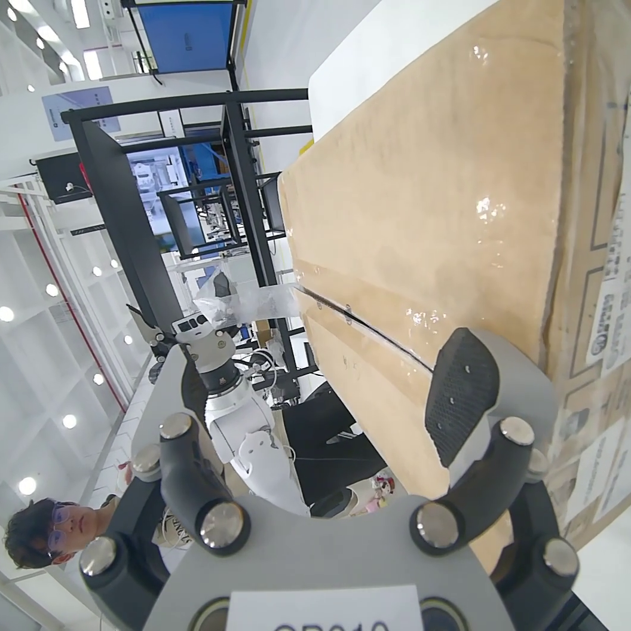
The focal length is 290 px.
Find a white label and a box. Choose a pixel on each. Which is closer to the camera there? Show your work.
White label: at (377, 607), depth ≈ 4.5 cm
Box: at (478, 193), depth ≈ 8.5 cm
Depths: 4.5 < 8.5
Closer to the camera: white label
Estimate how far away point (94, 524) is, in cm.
79.6
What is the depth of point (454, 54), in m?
0.076
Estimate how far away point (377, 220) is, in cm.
14.3
